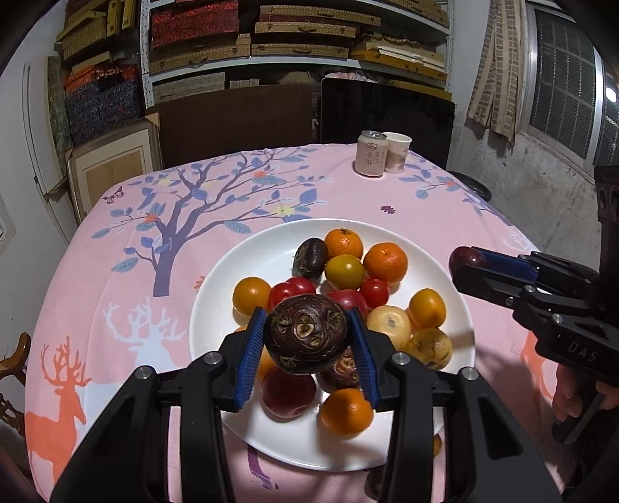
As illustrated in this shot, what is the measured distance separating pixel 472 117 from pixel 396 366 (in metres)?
1.770

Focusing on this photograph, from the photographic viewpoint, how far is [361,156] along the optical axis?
1.501ft

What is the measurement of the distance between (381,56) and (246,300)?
1.479 m

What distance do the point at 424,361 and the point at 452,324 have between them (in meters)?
0.066

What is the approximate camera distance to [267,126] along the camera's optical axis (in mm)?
1131

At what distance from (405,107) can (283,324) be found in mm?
1544

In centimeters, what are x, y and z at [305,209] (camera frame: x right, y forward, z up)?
(0.0, 37.1, 7.2)

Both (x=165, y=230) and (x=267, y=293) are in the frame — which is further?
(x=165, y=230)

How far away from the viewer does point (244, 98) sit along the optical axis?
1.013m

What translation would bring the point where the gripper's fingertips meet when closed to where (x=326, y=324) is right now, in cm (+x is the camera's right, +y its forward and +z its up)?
(1.0, -2.6, 0.4)

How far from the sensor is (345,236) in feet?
0.815

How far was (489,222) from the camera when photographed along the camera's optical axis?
0.366 m

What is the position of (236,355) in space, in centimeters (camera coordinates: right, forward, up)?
(-2.6, 8.2, -3.8)

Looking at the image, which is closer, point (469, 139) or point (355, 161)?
point (355, 161)

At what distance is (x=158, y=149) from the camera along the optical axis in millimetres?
962

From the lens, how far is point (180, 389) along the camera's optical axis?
0.063 m

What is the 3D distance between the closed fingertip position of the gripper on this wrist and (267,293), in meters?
0.078

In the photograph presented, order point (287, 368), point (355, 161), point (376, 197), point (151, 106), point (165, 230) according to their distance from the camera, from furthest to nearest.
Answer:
point (151, 106)
point (355, 161)
point (376, 197)
point (165, 230)
point (287, 368)

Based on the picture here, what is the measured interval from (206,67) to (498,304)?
4.516ft

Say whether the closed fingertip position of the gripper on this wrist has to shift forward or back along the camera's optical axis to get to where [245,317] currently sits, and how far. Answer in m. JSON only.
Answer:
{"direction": "forward", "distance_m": 0.070}

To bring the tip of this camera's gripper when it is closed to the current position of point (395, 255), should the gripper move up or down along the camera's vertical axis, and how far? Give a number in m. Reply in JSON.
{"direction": "up", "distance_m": 0.035}

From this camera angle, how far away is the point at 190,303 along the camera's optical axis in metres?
0.232

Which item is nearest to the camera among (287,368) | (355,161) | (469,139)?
(287,368)

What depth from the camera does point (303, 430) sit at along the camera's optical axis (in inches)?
5.62

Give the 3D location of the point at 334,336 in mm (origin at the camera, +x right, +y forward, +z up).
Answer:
(13, 102, -36)

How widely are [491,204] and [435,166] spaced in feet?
3.820
